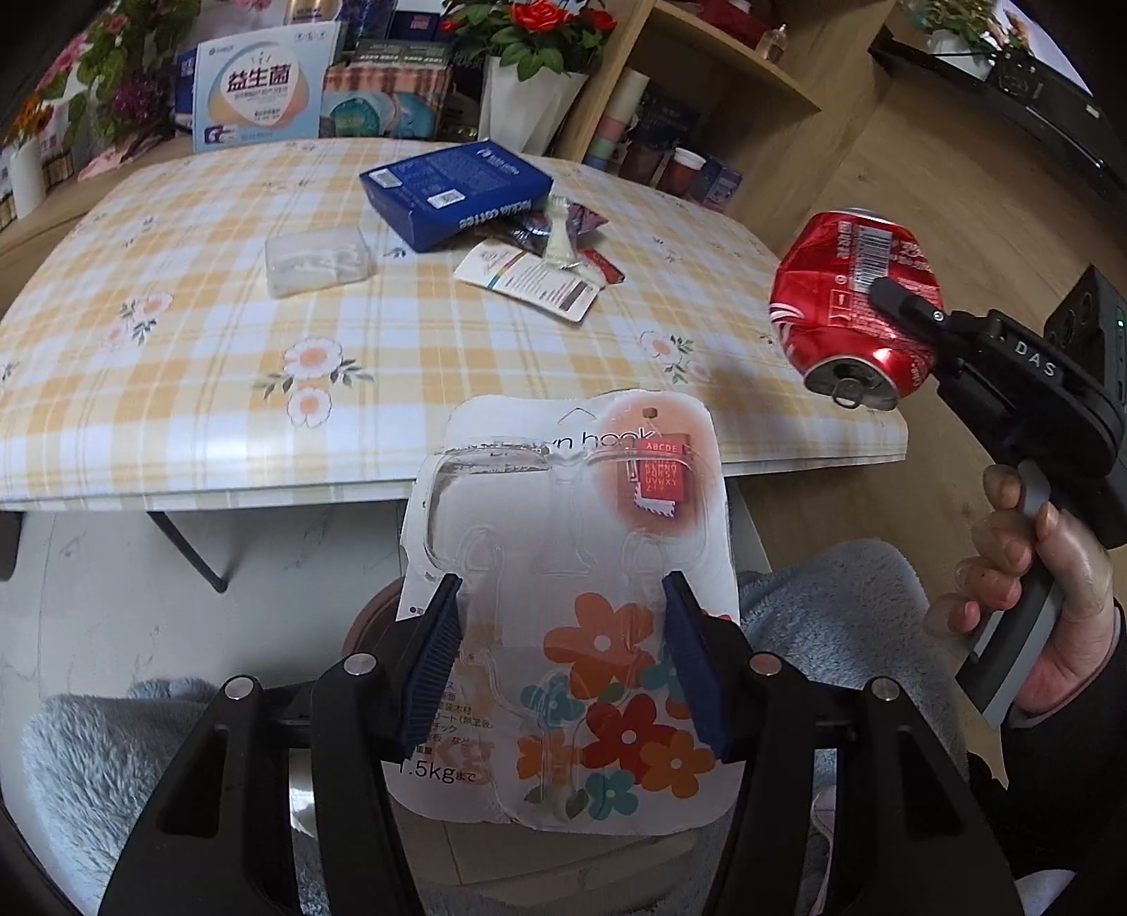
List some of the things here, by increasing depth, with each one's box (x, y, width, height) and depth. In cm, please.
1. clear plastic case: [425, 440, 282, 163], 13.6 cm
2. clear plastic case: [265, 227, 108, 71], 26.5 cm
3. blue cardboard box: [359, 140, 193, 112], 30.4 cm
4. red flower white pot: [478, 57, 109, 99], 52.8 cm

